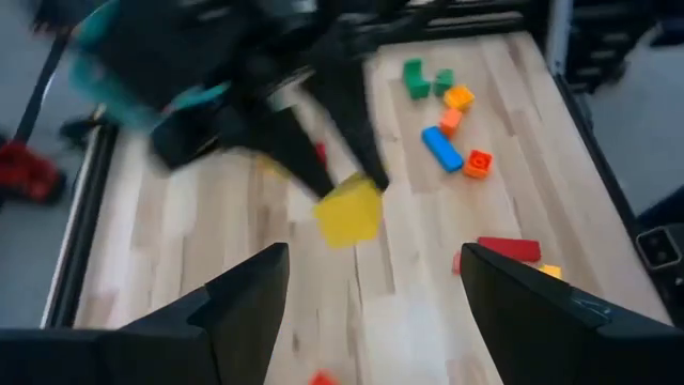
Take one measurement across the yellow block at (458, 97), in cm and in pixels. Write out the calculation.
True size ≈ 4.2 cm
Edge pixels: (449, 88), (468, 107)
Apparent size = √((468 - 449)² + (107 - 88)²) = 27 px
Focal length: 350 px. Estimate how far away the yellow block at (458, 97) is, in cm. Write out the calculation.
Depth = focal length · true size / apparent size = 350 · 4.2 / 27 = 54.4 cm
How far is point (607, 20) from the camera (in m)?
0.621
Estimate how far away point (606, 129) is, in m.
1.466
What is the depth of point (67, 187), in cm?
147.9
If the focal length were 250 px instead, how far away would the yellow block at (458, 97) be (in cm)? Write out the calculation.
Depth = focal length · true size / apparent size = 250 · 4.2 / 27 = 38.9 cm
